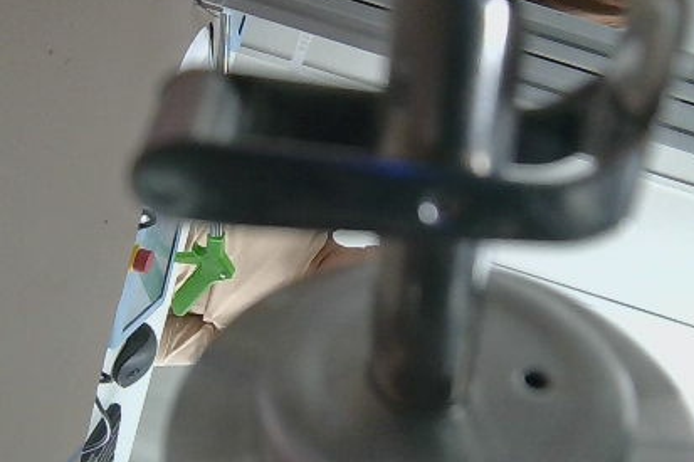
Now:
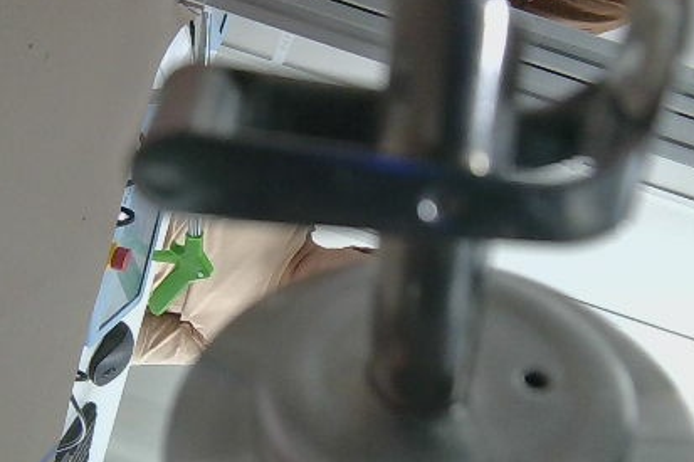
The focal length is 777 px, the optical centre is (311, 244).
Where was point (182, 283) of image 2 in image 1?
[204, 284]
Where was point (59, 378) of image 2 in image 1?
[83, 380]
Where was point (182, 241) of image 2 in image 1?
[204, 242]
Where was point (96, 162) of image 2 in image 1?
[117, 165]
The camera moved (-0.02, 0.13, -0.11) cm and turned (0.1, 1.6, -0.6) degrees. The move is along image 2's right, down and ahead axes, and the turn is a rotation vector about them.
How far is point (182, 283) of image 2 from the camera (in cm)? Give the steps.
Same point in image 1: (204, 284)
Lens distortion: small
With the camera's turn undone = (204, 284) rotated by (-0.1, -1.6, 0.6) degrees = (181, 284)
Disparity in x = 181 − 182 = -1 px, too small to triangulate
Depth ≈ 111.9 cm
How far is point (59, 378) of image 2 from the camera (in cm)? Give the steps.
Same point in image 1: (83, 380)
Lens distortion: small
With the camera's turn undone = (83, 380) rotated by (-0.1, -1.6, 0.6) degrees = (58, 380)
Disparity in y = 380 − 378 = 2 px, too small to triangulate
Depth ≈ 58.8 cm
